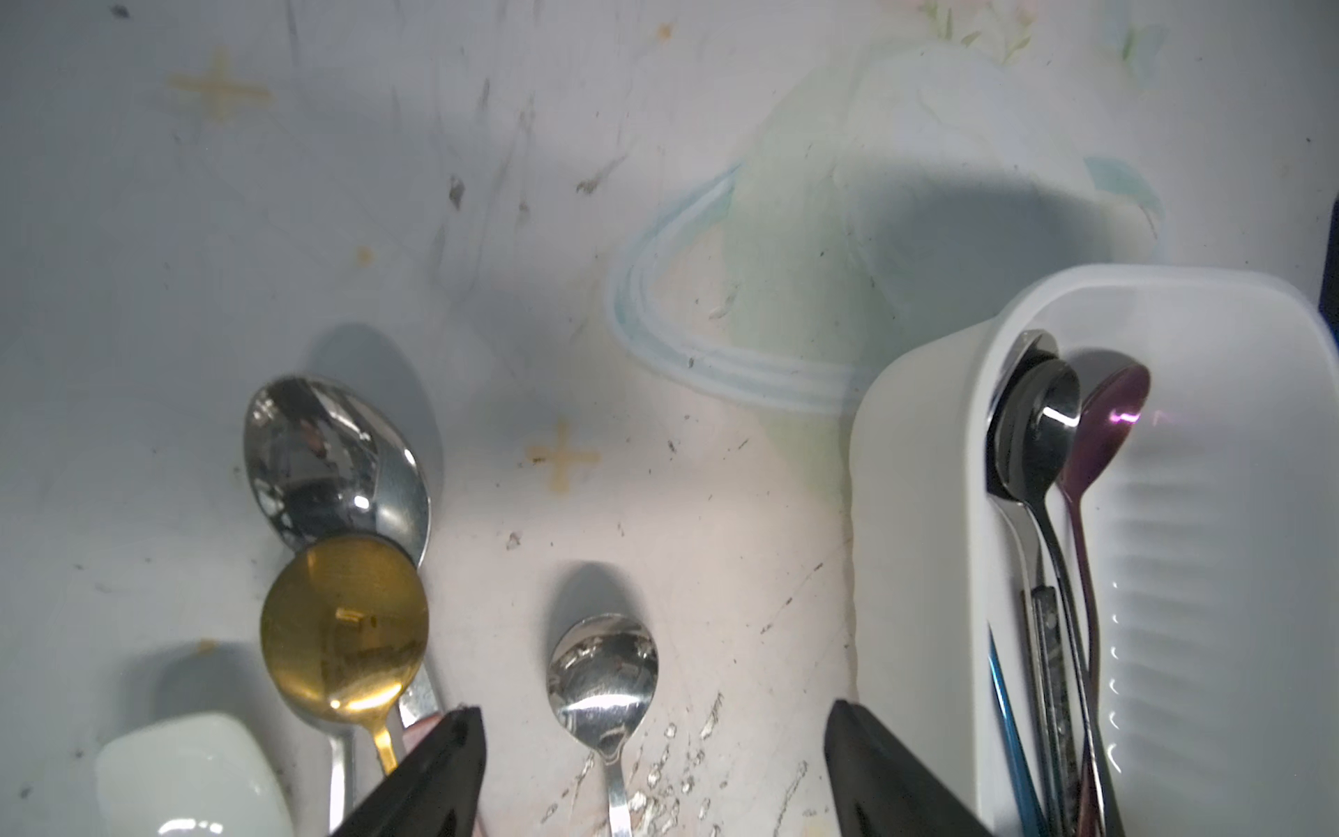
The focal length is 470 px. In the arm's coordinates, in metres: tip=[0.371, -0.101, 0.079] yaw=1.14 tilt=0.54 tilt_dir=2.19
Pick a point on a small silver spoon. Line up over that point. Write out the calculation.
Small silver spoon: at (604, 669)
Going straight down, the gripper lands at: (612, 612)
Offset right in the picture ≈ -0.003 m
Offset up in the picture ≈ -0.015 m
Picture right, in the arm's axes = (cos(yaw), sin(yaw)) = (cos(1.14), sin(1.14)) = (0.418, 0.909)
Picture up, in the arm's axes = (-sin(yaw), cos(yaw)) = (-0.909, 0.418)
Move = offset right × picture right + offset up × picture up = -0.003 × (0.418, 0.909) + (-0.015) × (-0.909, 0.418) = (0.012, -0.009) m
New position = tip + move = (0.371, -0.101) + (0.012, -0.009) = (0.383, -0.110) m
Length of the move = √(0.012² + (-0.009)²) = 0.015 m
Lined up to begin with (within 0.02 m)? 0.015 < 0.02, so yes
